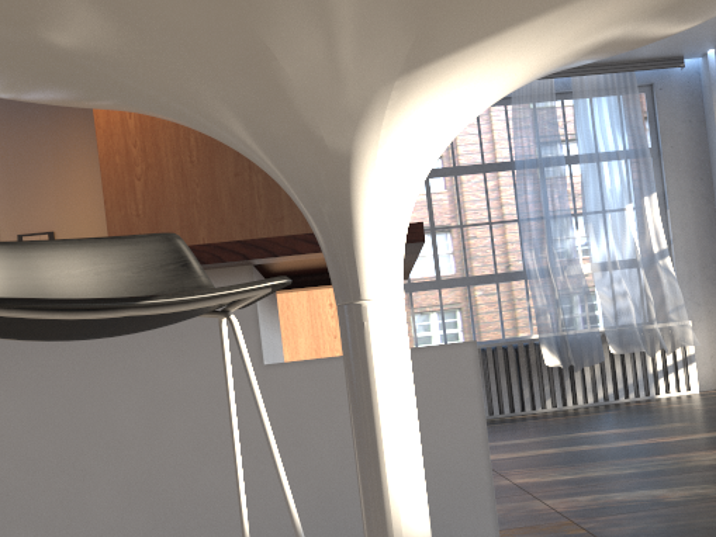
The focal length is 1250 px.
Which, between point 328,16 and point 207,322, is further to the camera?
point 207,322

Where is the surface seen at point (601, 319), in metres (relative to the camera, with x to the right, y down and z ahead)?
(2.87, 0.60, 14.57)

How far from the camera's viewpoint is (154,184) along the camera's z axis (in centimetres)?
533

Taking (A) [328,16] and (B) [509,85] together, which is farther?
(B) [509,85]

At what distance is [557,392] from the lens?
14167mm

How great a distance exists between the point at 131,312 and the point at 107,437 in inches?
70.8

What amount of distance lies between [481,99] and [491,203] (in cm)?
1385

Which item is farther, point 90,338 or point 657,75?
point 657,75

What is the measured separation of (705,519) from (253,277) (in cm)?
179

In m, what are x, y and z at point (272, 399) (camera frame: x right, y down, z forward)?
(-0.21, 0.33, 3.16)

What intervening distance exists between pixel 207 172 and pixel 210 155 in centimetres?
7

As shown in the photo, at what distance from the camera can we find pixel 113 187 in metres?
5.33

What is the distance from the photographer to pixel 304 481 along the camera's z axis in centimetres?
314

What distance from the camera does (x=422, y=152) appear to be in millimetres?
934

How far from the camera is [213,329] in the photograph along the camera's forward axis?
10.4ft

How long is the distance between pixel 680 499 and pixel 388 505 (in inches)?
154

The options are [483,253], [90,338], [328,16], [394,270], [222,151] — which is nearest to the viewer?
[328,16]

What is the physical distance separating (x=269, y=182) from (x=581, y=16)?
4.47 metres

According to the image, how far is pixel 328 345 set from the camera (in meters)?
5.27

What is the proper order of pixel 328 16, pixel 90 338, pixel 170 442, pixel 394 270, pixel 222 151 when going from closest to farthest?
1. pixel 328 16
2. pixel 394 270
3. pixel 90 338
4. pixel 170 442
5. pixel 222 151

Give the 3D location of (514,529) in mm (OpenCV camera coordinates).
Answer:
(552, 930, 4364)

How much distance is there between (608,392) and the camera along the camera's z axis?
14.2 m

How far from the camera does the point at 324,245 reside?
3.13 feet
